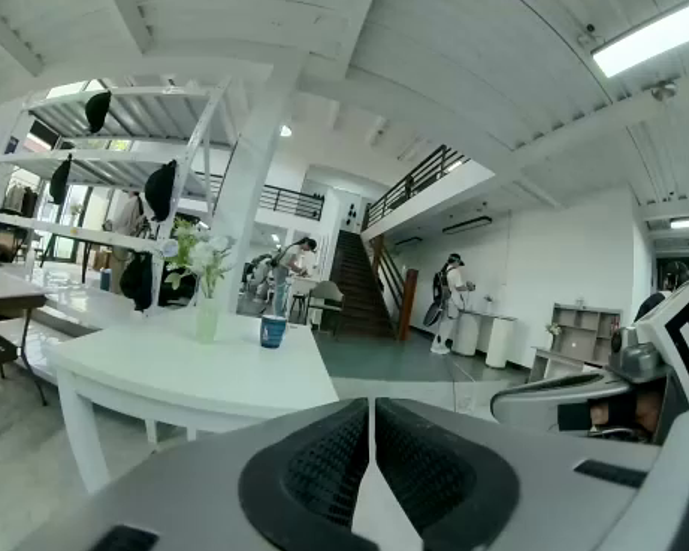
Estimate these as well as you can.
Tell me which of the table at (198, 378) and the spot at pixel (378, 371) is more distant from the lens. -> The spot at pixel (378, 371), it's more distant.
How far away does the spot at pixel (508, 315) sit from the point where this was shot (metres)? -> It's about 3.015 m away.
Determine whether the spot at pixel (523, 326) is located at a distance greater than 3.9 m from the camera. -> Nope
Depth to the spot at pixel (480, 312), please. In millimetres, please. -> 3422 mm or so.
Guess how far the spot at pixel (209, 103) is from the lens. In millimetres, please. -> Looks like 955 mm.
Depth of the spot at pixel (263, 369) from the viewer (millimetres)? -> 505 mm.
